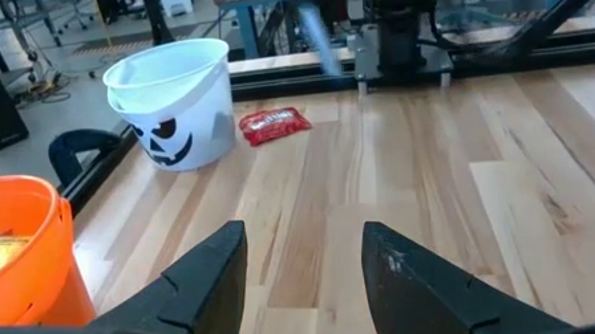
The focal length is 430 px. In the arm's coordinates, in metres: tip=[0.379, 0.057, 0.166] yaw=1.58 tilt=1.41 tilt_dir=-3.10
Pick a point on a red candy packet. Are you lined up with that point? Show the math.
Red candy packet: pixel (268, 125)
Where the gripper would land, going straight down: below the image
Offset right in the image ≈ -0.041 m
Offset up in the image ≈ 0.415 m
Image right, in the arm's axes = (cos(yaw), sin(yaw)) = (cos(1.58), sin(1.58)) = (-0.009, 1.000)
Image up, in the arm's axes = (-sin(yaw), cos(yaw)) = (-1.000, -0.009)
Move = offset right * image right + offset up * image up = -0.041 * (-0.009, 1.000) + 0.415 * (-1.000, -0.009) = (-0.415, -0.045) m
Target = tip + move = (0.379, 0.057) + (-0.415, -0.045) = (-0.036, 0.012) m
Distance to move = sqrt((-0.415)^2 + (-0.045)^2) = 0.417 m
Lined up (within 0.02 m)? 0.417 >= 0.02, so no
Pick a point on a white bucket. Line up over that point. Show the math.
White bucket: pixel (168, 85)
Where the gripper would land, going straight down: below the image
Offset right in the image ≈ -0.127 m
Offset up in the image ≈ 0.340 m
Image right, in the arm's axes = (cos(yaw), sin(yaw)) = (cos(1.58), sin(1.58)) = (-0.009, 1.000)
Image up, in the arm's axes = (-sin(yaw), cos(yaw)) = (-1.000, -0.009)
Move = offset right * image right + offset up * image up = -0.127 * (-0.009, 1.000) + 0.340 * (-1.000, -0.009) = (-0.339, -0.130) m
Target = tip + move = (0.379, 0.057) + (-0.339, -0.130) = (0.040, -0.073) m
Distance to move = sqrt((-0.339)^2 + (-0.130)^2) = 0.363 m
Lined up before moving (within 0.02 m)? 0.363 >= 0.02, so no
